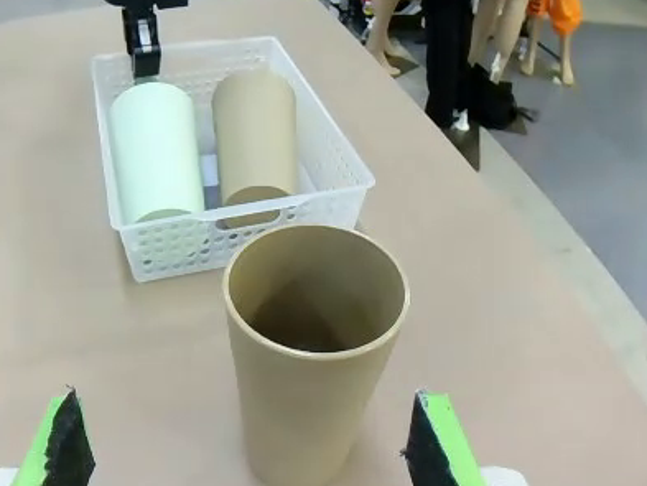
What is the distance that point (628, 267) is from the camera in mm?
1837

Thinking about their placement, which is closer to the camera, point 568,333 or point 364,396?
point 364,396

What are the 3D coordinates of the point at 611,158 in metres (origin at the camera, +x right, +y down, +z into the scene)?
(1.230, -0.346, 2.328)

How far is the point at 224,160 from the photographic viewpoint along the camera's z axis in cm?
49.9

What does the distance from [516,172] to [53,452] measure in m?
2.23

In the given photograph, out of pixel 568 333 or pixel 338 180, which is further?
pixel 338 180

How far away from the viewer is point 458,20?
6.666 ft

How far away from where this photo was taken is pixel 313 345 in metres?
0.35

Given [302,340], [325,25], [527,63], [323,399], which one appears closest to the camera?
[323,399]

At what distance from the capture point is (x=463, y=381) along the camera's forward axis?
0.43 metres

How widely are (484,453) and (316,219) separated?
22.4 cm

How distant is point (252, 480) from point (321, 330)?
0.11m

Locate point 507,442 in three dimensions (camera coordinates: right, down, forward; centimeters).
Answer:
(13.3, 14.0, 39.7)

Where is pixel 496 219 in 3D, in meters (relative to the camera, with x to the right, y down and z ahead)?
(0.172, -0.022, 0.577)

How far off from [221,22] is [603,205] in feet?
5.58

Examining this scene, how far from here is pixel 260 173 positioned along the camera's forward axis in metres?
0.48

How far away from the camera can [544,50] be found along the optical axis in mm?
3111

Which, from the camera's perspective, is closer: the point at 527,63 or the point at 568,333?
the point at 568,333

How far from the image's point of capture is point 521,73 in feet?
9.32

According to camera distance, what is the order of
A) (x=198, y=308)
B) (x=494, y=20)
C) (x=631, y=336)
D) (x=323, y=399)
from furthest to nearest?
(x=494, y=20) → (x=631, y=336) → (x=198, y=308) → (x=323, y=399)

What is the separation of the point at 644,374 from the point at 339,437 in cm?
152.2

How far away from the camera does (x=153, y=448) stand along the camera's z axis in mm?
368

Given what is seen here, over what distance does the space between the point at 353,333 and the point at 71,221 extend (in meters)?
0.32
